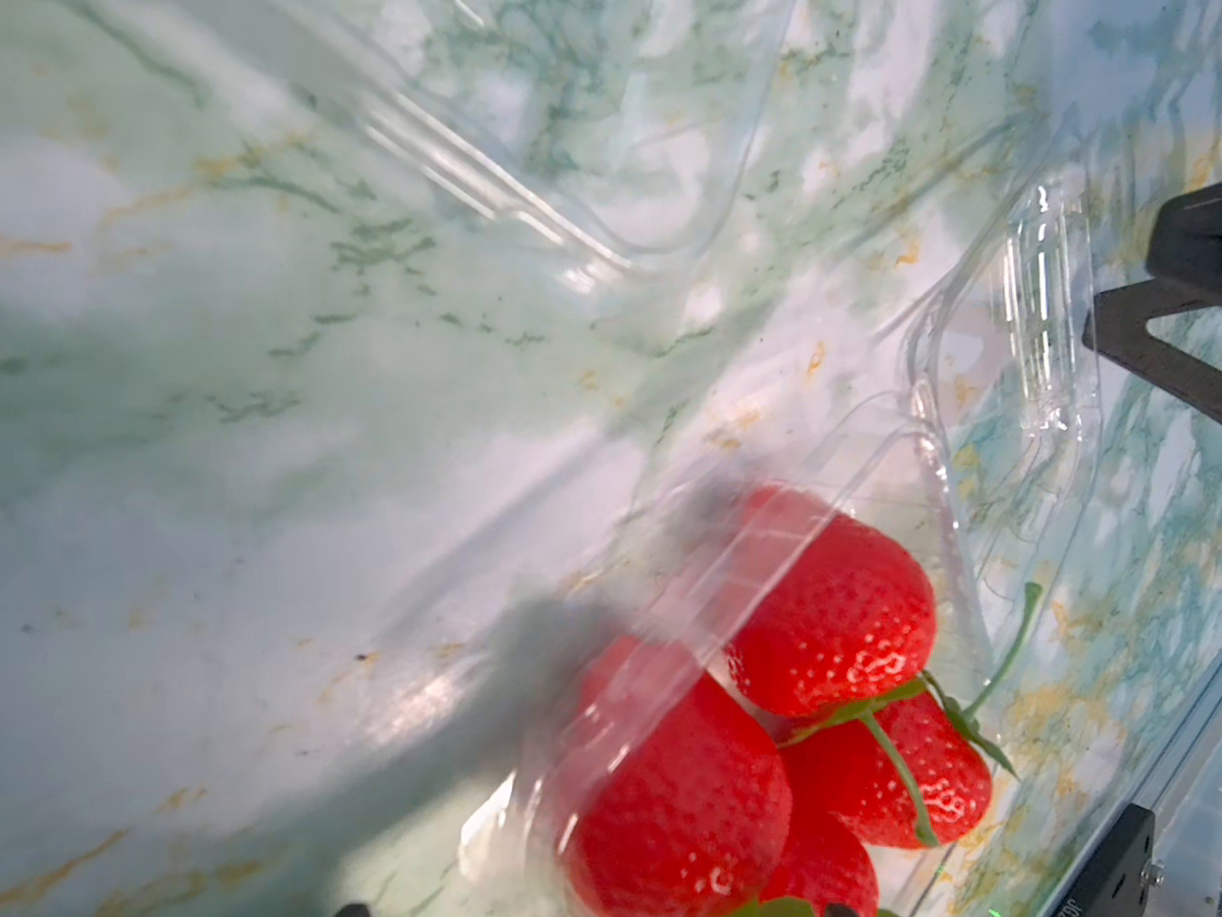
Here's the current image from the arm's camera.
- Teleop here, how wide is the strawberry at pixel (x=837, y=636) so I can set the jaws? Tell me briefly.
- To grasp the strawberry at pixel (x=837, y=636), the gripper must open about 35mm.
- Give me the range from the camera to the strawberry at pixel (x=837, y=636). Tell me briefly.
- The estimated depth of the strawberry at pixel (x=837, y=636) from the camera is 126mm.
